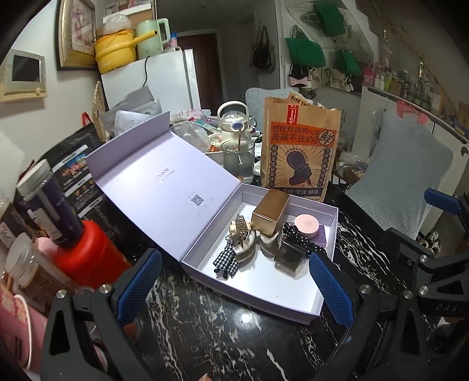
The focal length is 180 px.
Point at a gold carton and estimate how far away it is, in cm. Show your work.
Location: (270, 212)
Edges: (256, 207), (280, 216)
Size in pixels = sqrt((280 - 256)**2 + (216 - 207)**2) = 26 px
True size ~ 4.5 cm
Distance from the camera = focal length * true size / size in pixels = 180 * 4.5 / 26 = 31.2 cm
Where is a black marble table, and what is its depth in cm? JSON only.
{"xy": [223, 334], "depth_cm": 21.9}
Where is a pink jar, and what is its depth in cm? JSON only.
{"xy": [307, 224], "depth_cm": 32.0}
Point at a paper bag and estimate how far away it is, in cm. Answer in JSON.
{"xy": [300, 149], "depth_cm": 33.4}
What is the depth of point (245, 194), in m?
0.417
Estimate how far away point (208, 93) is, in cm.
331.5
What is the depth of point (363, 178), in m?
0.739
